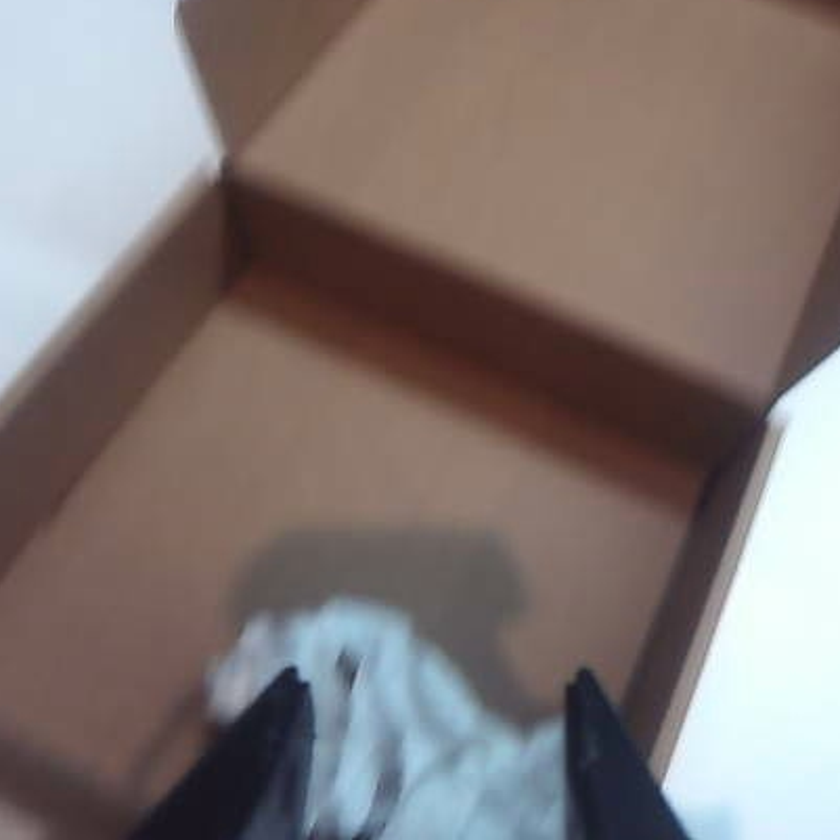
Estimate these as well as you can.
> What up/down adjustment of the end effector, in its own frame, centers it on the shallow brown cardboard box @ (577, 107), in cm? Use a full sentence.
The TCP, moving up or down in the tool frame to center on the shallow brown cardboard box @ (577, 107), needs to go 2.7 cm down.
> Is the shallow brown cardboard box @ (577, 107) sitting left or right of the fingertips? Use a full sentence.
In the photo, the shallow brown cardboard box @ (577, 107) is found to the right of the gripper.
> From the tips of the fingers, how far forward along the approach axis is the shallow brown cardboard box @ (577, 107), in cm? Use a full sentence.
The fingertips would draw level with the shallow brown cardboard box @ (577, 107) after a forward move of 27.2 cm.
